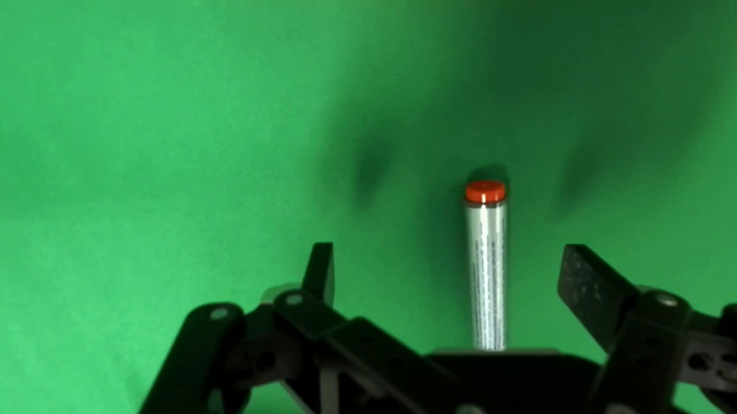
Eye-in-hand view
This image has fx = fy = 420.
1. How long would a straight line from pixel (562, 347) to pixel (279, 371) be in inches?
6.8
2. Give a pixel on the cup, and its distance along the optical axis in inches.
not in view
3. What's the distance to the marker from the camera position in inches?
7.7
